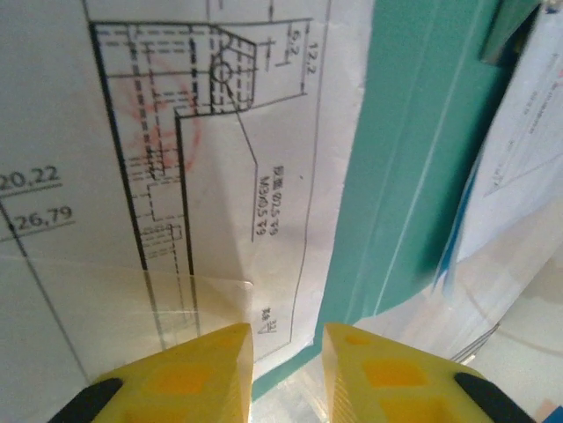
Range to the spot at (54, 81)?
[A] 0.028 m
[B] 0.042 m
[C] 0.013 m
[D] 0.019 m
B

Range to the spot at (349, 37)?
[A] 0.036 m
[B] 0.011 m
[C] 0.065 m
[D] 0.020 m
C

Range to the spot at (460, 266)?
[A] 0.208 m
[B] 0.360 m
A

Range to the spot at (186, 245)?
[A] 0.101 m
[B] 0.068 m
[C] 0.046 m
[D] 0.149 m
B

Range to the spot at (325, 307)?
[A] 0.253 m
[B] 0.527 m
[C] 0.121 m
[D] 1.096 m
C

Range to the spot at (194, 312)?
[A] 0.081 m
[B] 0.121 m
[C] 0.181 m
A

